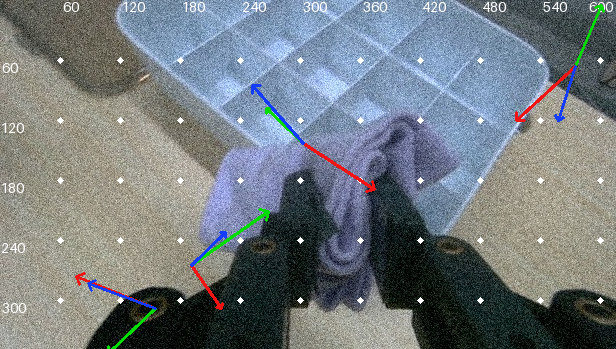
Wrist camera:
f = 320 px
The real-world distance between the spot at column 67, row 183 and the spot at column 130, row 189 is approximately 0.05 m.
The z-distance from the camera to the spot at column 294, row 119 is 0.31 m.
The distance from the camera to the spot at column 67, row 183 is 0.27 m.
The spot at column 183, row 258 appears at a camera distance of 0.25 m.
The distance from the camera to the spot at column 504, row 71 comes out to 0.30 m.
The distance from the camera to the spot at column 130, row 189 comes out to 0.27 m.
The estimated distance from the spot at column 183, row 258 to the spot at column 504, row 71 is 0.33 m.
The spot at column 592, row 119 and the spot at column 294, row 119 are 0.33 m apart.
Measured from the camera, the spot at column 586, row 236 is 0.29 m away.
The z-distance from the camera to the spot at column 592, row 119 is 0.34 m.
